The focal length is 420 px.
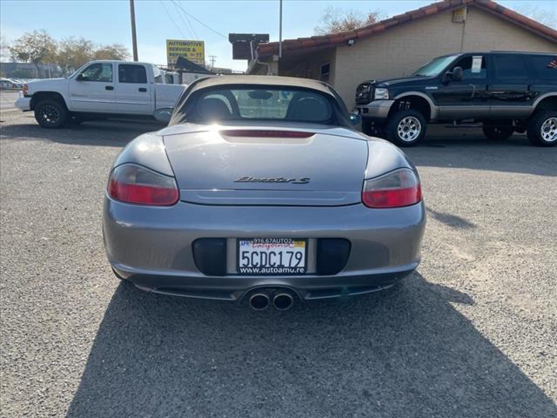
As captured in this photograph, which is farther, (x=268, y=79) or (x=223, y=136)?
(x=268, y=79)

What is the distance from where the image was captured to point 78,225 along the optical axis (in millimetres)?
4176

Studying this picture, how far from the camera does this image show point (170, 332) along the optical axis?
2.40 metres

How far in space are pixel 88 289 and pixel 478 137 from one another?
497 inches

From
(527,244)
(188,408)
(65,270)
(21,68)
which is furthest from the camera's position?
(21,68)

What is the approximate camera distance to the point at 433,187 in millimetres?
6027

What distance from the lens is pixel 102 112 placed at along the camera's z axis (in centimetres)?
1197

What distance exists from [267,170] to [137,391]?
1191 millimetres

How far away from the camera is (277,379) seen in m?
2.05

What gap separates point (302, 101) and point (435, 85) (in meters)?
7.44

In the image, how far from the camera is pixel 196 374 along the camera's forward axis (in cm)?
206

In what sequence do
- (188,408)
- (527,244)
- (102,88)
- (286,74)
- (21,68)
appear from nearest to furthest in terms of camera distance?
(188,408) → (527,244) → (102,88) → (286,74) → (21,68)

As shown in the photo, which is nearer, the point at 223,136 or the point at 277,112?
the point at 223,136

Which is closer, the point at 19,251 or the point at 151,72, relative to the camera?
the point at 19,251

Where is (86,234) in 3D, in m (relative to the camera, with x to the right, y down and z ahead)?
(-1.77, 0.24, 3.92)

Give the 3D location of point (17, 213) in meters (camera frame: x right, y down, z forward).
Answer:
(-2.76, 0.05, 4.49)

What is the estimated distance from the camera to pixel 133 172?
2.14 metres

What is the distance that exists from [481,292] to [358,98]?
854 cm

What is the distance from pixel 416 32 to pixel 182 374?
12875 mm

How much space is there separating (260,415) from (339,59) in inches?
469

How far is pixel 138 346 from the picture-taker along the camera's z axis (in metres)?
2.27

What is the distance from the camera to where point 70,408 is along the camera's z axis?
1.82m

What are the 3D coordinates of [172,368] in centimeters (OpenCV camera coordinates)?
(-52, 79, 210)
